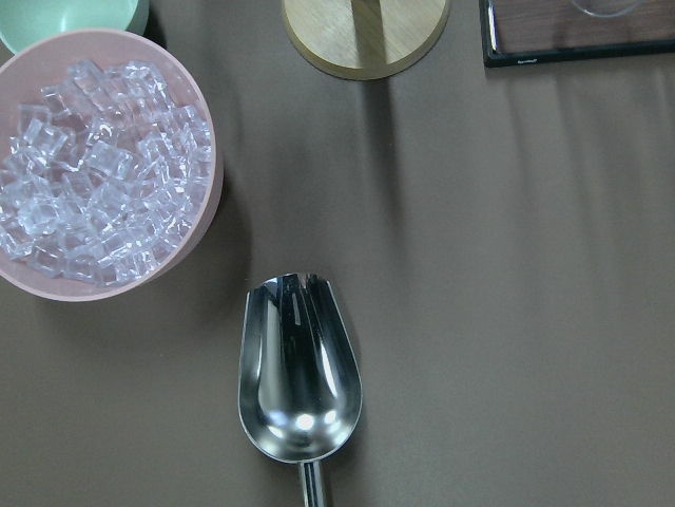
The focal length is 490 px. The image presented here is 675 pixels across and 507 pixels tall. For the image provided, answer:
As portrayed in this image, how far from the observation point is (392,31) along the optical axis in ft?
1.39

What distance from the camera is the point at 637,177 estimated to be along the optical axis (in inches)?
15.79

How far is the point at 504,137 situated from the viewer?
1.361 feet

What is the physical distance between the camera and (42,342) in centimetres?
44.1

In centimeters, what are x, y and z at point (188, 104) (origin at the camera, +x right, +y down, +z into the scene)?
(-11.9, -11.7, 38.6)

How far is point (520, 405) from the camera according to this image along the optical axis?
0.40 metres

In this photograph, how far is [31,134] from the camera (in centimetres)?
38.4

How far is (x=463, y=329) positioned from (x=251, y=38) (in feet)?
1.05

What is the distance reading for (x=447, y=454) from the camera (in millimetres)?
398

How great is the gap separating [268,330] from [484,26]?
315mm

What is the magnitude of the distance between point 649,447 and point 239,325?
1.134 ft

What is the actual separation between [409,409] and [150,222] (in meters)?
0.26

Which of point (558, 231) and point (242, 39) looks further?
point (242, 39)

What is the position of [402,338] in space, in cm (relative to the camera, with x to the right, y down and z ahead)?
(5.3, 7.3, 41.0)

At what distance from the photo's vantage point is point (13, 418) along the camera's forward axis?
1.435ft

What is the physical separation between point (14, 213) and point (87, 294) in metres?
0.09

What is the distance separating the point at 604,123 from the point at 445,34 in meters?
0.15

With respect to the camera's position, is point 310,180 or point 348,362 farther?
point 310,180

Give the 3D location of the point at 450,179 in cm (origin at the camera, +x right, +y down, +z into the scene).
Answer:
(9.6, -6.2, 41.7)

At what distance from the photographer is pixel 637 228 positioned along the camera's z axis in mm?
398
